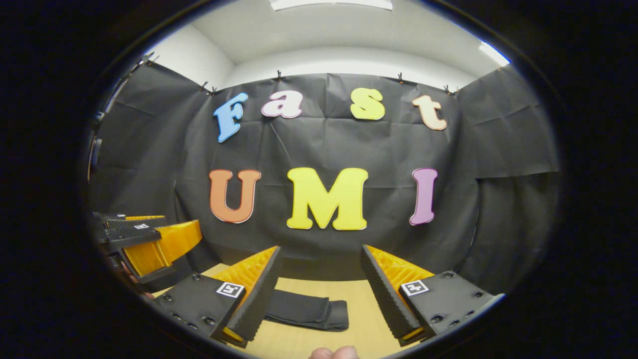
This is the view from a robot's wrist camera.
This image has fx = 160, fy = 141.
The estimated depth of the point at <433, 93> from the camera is 38 in.
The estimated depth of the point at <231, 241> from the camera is 28 in.
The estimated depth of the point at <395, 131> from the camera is 34 in.
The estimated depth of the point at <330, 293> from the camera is 23 in.
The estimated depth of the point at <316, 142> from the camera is 32 in.
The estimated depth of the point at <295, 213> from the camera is 28 in.
